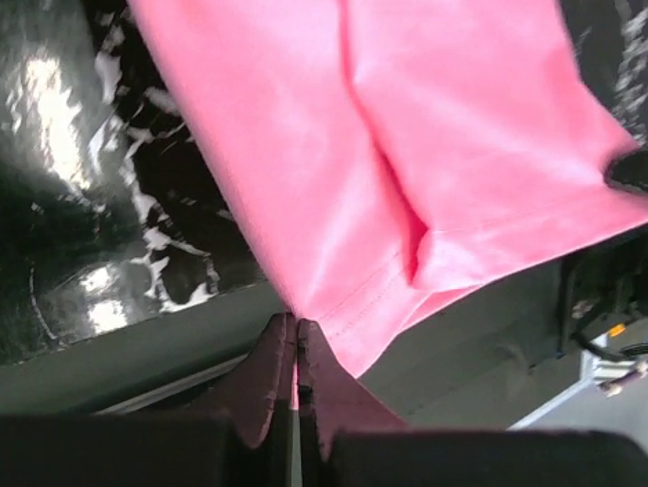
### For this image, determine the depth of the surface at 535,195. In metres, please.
0.221

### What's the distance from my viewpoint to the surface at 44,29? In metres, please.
0.160

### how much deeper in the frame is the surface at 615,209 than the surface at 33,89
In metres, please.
0.067

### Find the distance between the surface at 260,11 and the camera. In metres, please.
0.172

